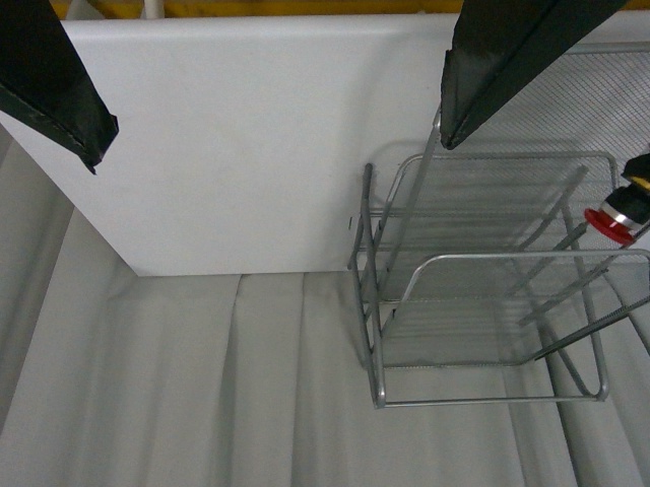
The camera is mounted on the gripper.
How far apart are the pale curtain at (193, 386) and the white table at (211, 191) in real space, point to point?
0.298 m
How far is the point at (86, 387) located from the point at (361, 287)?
0.450 m
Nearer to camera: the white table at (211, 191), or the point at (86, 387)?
the white table at (211, 191)
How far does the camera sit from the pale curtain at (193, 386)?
0.606 m
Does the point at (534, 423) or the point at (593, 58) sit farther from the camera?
the point at (534, 423)
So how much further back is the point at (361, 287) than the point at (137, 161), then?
0.178 m
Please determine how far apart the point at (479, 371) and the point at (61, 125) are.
0.660 m
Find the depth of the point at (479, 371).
0.626 m
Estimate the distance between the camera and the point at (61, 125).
0.081 m
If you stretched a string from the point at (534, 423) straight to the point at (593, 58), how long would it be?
0.489 m
